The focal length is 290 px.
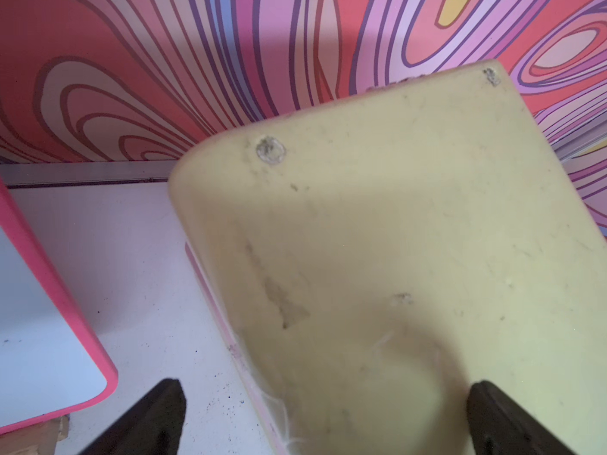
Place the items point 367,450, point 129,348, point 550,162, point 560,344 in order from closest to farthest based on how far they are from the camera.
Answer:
point 367,450, point 560,344, point 550,162, point 129,348

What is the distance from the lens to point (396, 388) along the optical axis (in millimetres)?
89

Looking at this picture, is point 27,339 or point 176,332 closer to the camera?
point 27,339

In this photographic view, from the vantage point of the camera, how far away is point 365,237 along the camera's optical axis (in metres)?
0.101

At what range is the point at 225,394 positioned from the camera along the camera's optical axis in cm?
27.2

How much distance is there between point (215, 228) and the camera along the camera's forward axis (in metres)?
0.091

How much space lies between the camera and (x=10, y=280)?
135 mm

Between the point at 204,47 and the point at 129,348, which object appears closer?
the point at 204,47

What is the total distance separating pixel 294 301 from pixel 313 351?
15 millimetres

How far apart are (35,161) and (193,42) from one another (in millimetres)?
203

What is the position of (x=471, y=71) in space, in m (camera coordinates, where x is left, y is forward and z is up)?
(-0.086, 0.141, 0.074)

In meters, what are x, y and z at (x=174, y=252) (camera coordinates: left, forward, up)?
(0.126, 0.302, -0.024)

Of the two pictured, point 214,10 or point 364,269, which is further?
point 214,10

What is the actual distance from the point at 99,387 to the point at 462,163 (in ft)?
0.815

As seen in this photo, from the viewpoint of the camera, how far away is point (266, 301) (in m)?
0.088

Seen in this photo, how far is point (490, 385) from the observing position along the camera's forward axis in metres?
0.084

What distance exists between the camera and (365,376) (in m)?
0.088

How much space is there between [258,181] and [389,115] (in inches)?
2.42

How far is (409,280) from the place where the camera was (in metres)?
0.101

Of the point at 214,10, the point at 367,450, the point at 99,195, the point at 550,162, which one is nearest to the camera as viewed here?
the point at 367,450

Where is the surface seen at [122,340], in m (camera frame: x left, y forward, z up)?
(0.156, 0.267, -0.093)

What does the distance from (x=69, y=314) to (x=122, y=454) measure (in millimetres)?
112

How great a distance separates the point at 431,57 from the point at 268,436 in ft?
1.274
